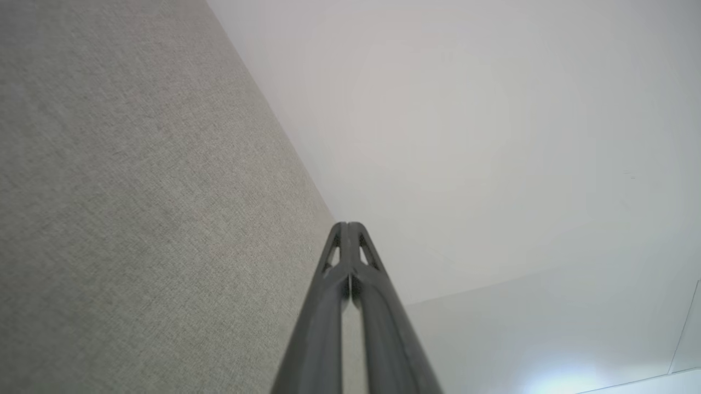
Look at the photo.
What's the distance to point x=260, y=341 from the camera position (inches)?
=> 8.7 in
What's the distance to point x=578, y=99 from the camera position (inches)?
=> 19.5 in
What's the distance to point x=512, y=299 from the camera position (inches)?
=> 30.9 in
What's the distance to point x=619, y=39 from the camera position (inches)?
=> 16.8 in
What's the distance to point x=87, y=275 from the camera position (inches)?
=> 5.3 in
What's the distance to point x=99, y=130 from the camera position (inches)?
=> 6.4 in
